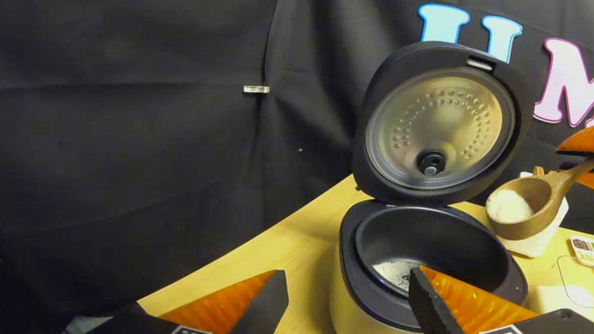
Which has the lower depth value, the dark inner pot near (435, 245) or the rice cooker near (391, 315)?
The rice cooker is closest.
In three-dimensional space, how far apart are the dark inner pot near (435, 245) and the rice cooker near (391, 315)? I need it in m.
roughly 0.221 m
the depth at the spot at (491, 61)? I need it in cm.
The camera is 22.5 cm from the spot at (491, 61).
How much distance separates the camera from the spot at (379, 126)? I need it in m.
Roughly 0.330 m from the viewpoint.
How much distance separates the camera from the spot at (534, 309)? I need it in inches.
I'd say 10.9 in.
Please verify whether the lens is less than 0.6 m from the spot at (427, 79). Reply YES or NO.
YES
